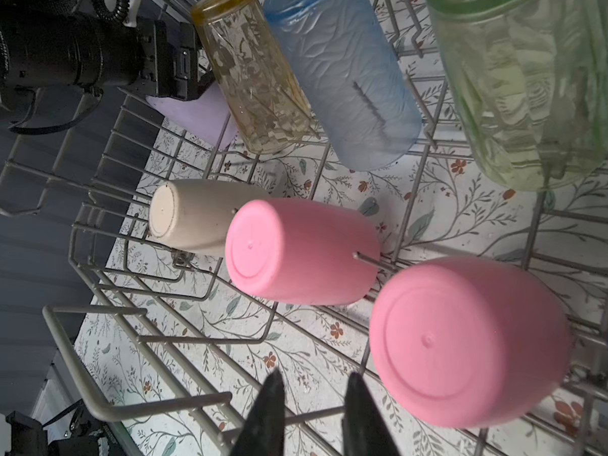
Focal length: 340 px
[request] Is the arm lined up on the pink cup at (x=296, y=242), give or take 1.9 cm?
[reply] No.
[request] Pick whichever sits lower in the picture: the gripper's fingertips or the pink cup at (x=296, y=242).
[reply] The gripper's fingertips.
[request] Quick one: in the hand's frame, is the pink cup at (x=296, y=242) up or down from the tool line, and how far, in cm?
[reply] 3.2 cm down.
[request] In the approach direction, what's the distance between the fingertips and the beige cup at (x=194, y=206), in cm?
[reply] 19.0 cm.
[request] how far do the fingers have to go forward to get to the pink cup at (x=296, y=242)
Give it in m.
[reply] 0.118 m.
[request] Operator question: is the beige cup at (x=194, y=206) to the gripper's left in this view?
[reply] Yes.
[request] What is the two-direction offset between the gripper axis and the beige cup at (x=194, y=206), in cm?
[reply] 10.5 cm to the left, 4.7 cm down.
